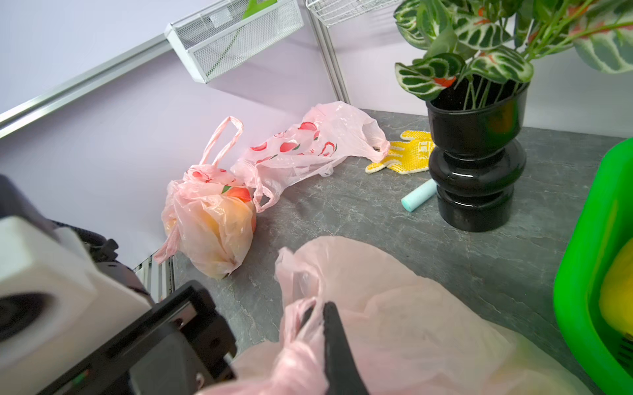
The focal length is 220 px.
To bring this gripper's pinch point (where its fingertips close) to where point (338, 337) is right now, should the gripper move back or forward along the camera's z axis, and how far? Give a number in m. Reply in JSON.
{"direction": "back", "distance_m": 0.023}

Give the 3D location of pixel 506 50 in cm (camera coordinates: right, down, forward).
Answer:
(13.8, -9.7, 16.3)

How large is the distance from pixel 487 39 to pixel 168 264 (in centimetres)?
71.5

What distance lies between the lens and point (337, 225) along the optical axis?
42.8 centimetres

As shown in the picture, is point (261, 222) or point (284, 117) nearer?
point (261, 222)

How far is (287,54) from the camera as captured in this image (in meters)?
0.670

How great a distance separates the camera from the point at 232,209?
444mm

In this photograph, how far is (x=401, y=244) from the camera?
0.349 metres

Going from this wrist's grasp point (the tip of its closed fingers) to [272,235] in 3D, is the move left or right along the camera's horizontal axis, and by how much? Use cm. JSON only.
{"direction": "left", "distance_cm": 9.9}

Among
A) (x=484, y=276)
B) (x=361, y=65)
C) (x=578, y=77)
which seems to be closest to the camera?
(x=484, y=276)

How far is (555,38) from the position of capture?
0.541 feet

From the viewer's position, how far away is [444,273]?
295 millimetres

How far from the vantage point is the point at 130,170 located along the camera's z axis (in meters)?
0.537

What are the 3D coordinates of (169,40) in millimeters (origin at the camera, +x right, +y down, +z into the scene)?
(-321, -305, 477)

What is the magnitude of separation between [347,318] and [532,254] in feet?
0.943

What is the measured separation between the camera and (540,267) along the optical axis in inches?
10.11

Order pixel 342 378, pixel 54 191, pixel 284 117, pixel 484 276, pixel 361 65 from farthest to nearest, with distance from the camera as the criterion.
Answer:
pixel 284 117
pixel 361 65
pixel 54 191
pixel 484 276
pixel 342 378

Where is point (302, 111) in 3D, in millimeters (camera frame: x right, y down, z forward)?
(-54, -256, 754)

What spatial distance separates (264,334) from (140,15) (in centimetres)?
62.9

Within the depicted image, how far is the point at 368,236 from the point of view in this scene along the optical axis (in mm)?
383

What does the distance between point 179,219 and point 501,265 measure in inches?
20.49

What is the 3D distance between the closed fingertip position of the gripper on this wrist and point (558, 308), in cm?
18.9

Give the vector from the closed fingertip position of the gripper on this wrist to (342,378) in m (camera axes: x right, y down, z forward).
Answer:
(0.006, -0.005, -0.036)

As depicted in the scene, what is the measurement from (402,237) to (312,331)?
31.2cm

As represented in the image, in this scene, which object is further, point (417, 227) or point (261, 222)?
point (261, 222)

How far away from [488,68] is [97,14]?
2.149ft

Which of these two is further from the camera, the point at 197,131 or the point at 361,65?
the point at 361,65
